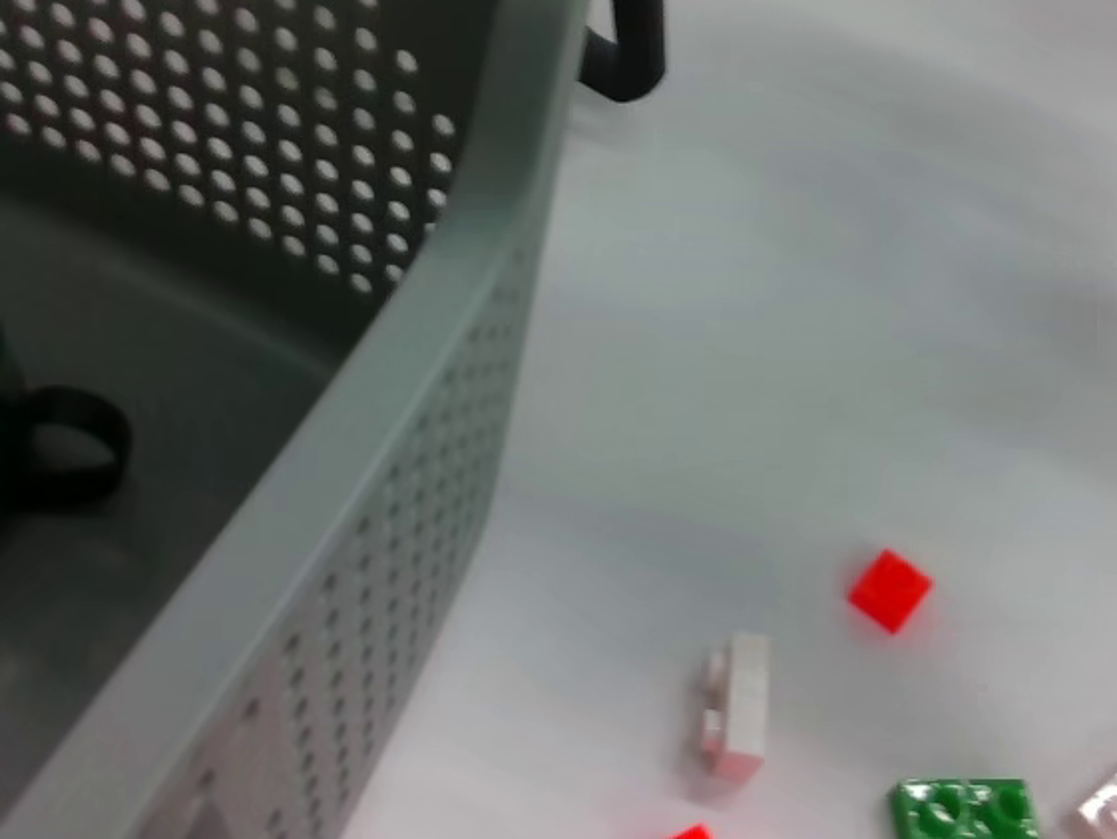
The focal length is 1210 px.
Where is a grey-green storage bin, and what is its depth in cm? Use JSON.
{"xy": [281, 148], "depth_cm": 28.7}
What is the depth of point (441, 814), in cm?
27.5
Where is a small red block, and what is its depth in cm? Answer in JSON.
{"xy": [891, 586], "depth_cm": 32.1}
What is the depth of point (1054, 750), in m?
0.31
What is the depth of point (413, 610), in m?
0.24
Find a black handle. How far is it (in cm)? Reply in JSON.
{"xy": [622, 68], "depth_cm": 39.3}
